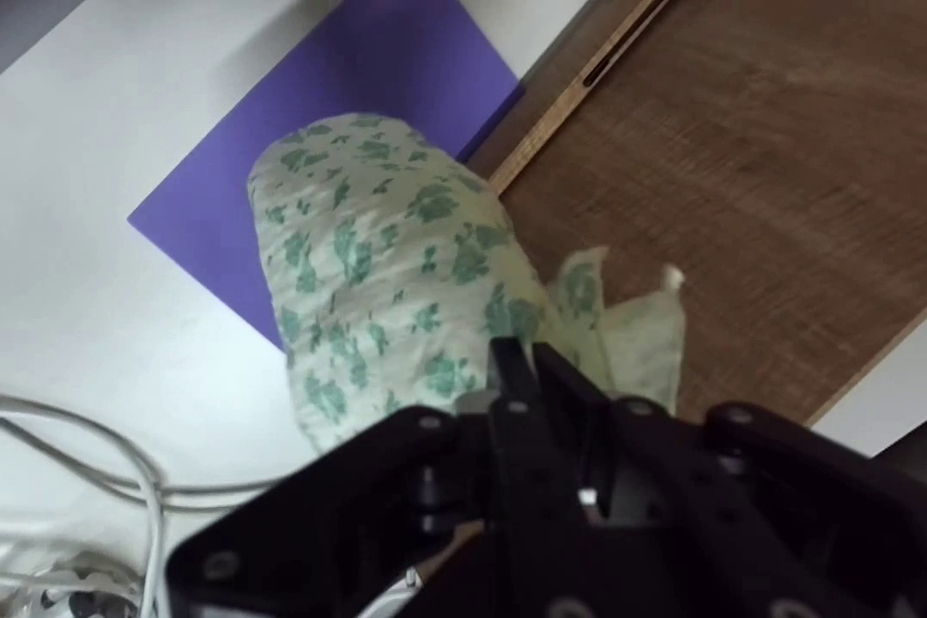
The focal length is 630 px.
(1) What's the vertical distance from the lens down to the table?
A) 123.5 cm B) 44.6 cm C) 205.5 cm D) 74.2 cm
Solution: B
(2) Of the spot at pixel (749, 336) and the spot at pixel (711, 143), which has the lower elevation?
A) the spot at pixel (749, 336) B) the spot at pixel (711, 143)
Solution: B
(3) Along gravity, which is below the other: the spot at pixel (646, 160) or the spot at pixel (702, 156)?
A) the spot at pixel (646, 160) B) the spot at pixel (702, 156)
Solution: A
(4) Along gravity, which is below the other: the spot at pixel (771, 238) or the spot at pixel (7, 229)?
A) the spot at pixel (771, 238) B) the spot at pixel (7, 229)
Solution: B
